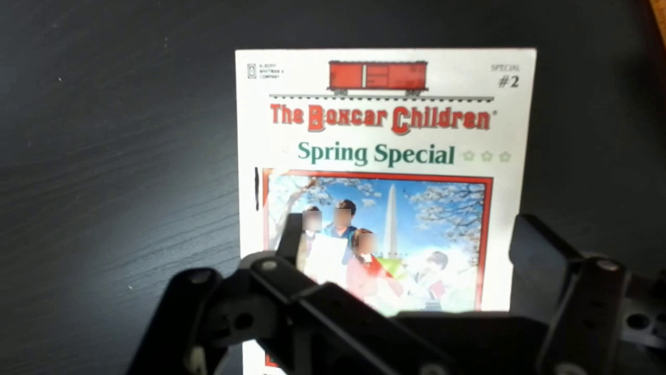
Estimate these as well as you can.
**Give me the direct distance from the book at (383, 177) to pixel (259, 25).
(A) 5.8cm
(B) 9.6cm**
(B) 9.6cm

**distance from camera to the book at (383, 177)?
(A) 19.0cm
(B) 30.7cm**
(A) 19.0cm

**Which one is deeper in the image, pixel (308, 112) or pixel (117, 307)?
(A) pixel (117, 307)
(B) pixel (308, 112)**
(A) pixel (117, 307)

